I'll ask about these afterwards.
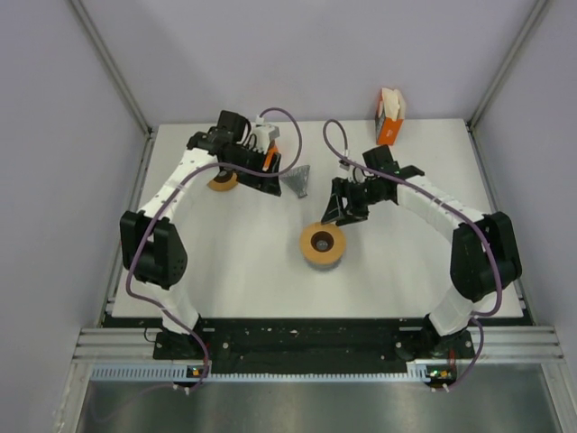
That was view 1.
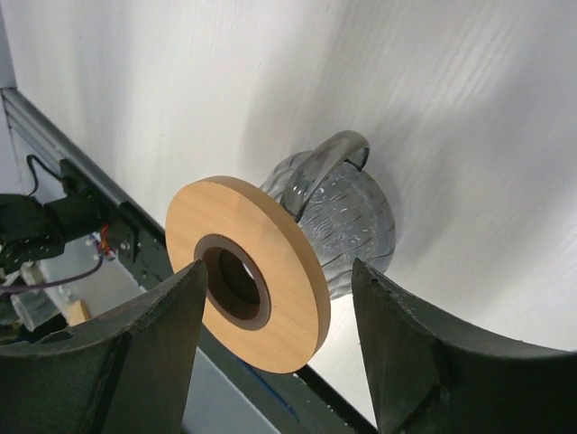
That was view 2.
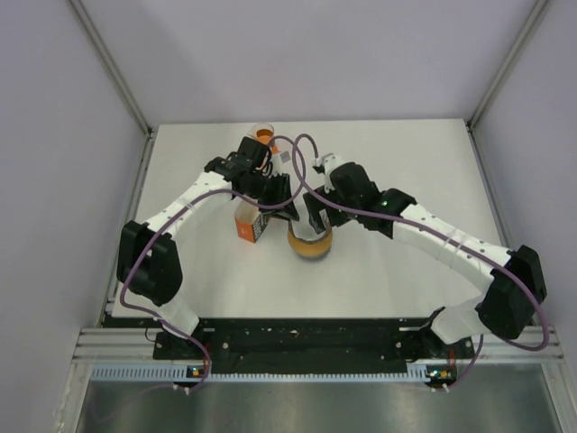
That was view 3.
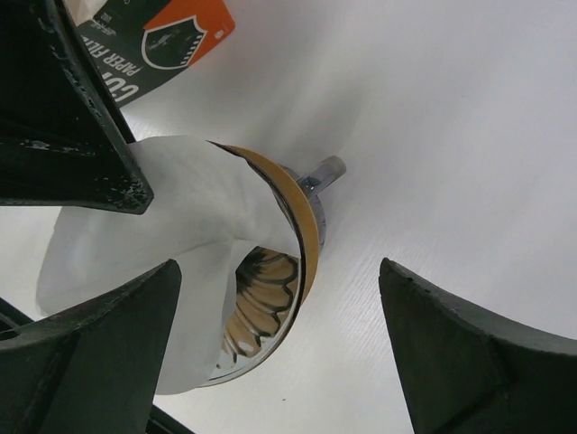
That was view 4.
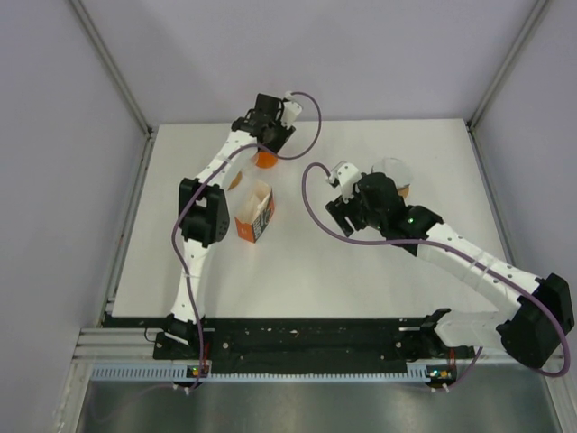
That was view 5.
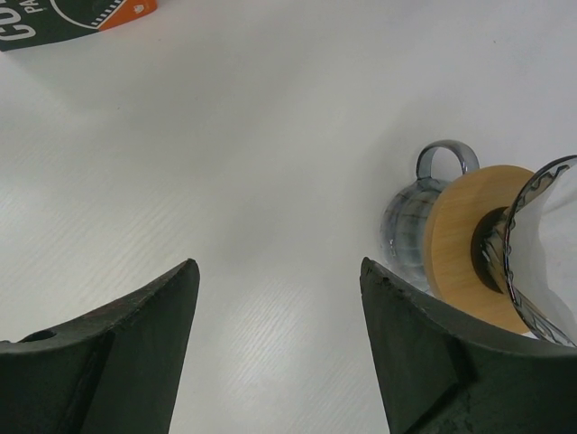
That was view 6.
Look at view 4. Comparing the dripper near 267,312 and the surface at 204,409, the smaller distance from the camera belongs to the dripper near 267,312.
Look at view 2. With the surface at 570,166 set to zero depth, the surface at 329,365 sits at 6.8in.
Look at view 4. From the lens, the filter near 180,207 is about 6.2in away.
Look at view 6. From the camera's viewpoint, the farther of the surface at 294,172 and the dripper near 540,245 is the surface at 294,172.
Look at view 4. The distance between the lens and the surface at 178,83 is 12.2in.
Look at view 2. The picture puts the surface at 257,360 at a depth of 8.4in.
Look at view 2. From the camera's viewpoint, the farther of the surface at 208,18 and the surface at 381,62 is the surface at 208,18.
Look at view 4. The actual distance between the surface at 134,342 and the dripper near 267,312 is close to 2.8in.
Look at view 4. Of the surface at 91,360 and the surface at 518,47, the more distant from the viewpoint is the surface at 518,47.
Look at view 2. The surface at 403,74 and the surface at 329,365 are 10.5in apart.
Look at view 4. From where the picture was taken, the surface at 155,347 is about 4.6in away.
